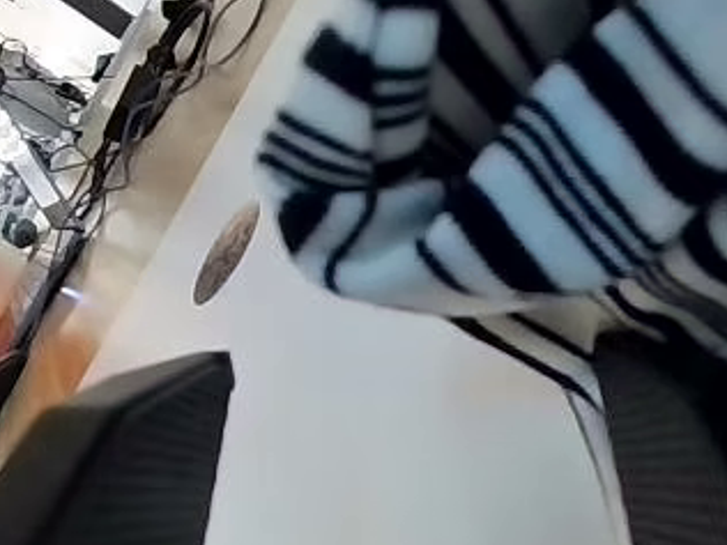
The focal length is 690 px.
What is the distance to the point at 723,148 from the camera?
5.9 cm

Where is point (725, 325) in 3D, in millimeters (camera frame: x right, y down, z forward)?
(38, 6, 72)

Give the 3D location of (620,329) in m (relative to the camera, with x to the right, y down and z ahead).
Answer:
(0.034, 0.008, 0.091)

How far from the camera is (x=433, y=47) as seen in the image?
6.8 cm

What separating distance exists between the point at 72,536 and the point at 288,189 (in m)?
0.040

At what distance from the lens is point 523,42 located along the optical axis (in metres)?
0.072

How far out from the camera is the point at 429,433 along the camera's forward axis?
0.155 metres

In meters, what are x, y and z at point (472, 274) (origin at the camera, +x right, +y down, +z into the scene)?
(0.011, 0.000, 0.070)

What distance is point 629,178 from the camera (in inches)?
2.44

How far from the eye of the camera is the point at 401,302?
0.078 metres

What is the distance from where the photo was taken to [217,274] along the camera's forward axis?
1.031 feet

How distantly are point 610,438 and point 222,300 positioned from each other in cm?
21.8

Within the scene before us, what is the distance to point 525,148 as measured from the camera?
0.215 feet

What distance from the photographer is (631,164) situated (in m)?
0.062

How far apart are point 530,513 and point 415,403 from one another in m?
0.047
